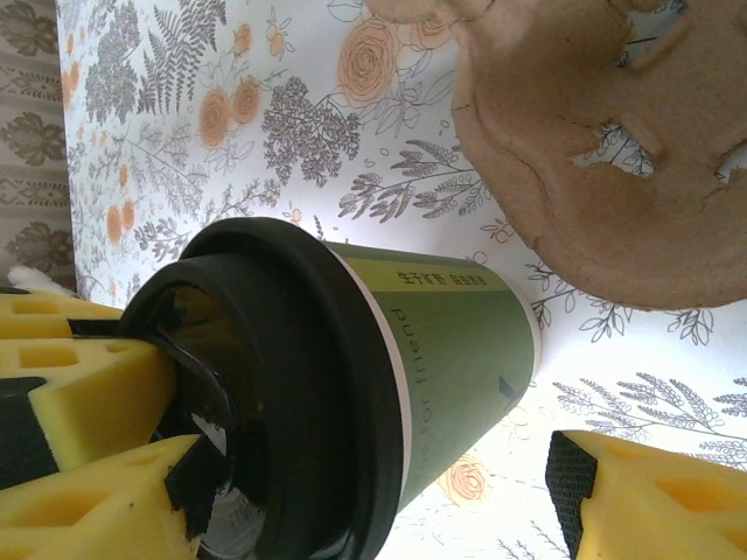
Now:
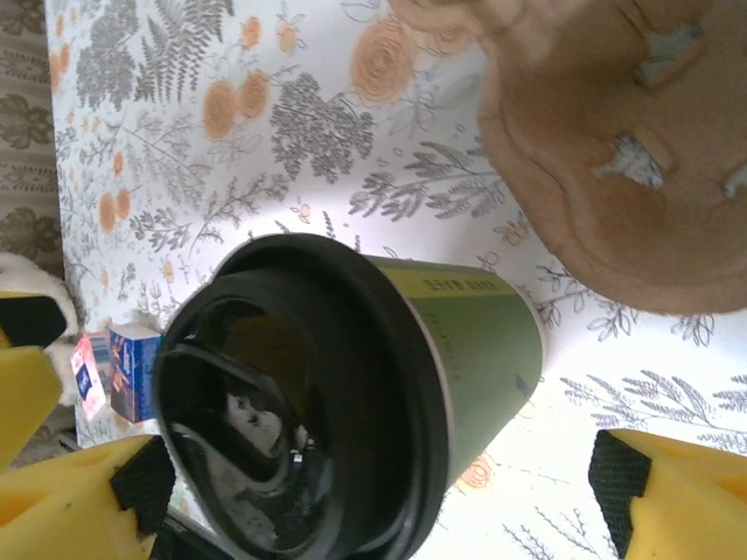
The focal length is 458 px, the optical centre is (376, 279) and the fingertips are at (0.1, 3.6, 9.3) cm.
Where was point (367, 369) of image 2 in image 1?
[310, 368]
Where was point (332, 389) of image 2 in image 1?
[269, 390]
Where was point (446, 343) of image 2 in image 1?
[412, 342]
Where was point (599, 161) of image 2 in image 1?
[582, 149]
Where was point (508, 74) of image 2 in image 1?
[480, 59]
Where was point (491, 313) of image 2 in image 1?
[476, 310]
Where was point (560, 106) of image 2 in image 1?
[540, 93]
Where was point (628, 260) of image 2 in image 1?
[611, 253]
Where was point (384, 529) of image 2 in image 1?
[336, 538]
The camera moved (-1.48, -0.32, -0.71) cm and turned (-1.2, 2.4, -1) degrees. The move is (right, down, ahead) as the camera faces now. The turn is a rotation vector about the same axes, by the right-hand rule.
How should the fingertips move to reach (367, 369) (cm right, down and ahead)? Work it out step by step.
In image 1: (310, 368)
Lens distortion: small
Corrected for the turn = (310, 368) rotated by (1.2, -2.4, 1) degrees = (289, 357)
Shift in x = 289 − 367 = -78 px
Pixels from centre = 289 − 376 = -87 px
Depth = (focal length × move right − pixels from centre × move ahead) / shift = (458 × (-1.48) − (-87) × (-0.71)) / (-78) = (-677.84 − 61.77) / (-78) = -739.61 / (-78) = 9.5 cm
Right of the camera = (x − centre x) × depth / focal length = (367 − 376) × 9.5 / 458 = -0.2 cm
Down from the camera = (y − centre y) × depth / focal length = (369 − 279) × 9.5 / 458 = 1.9 cm
Offset = (right, down, depth) − fingertips = (-0.2, 1.9, 9.5) − (0.1, 3.6, 9.3) = (-0.3, -1.7, 0.2) cm
Between the fingers? maybe
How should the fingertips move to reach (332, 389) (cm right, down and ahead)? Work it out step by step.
In image 1: (269, 390)
Lens distortion: small
Corrected for the turn = (269, 390) rotated by (1.2, -2.4, 1) degrees = (247, 379)
Shift in x = 247 − 332 = -85 px
Pixels from centre = 247 − 376 = -129 px
Depth = (focal length × move right − pixels from centre × move ahead) / shift = (458 × (-1.48) − (-129) × (-0.71)) / (-85) = (-677.84 − 91.59) / (-85) = -769.43 / (-85) = 9.1 cm
Right of the camera = (x − centre x) × depth / focal length = (332 − 376) × 9.1 / 458 = -0.9 cm
Down from the camera = (y − centre y) × depth / focal length = (389 − 279) × 9.1 / 458 = 2.2 cm
Offset = (right, down, depth) − fingertips = (-0.9, 2.2, 9.1) − (0.1, 3.6, 9.3) = (-1.0, -1.4, -0.2) cm
Between the fingers? maybe
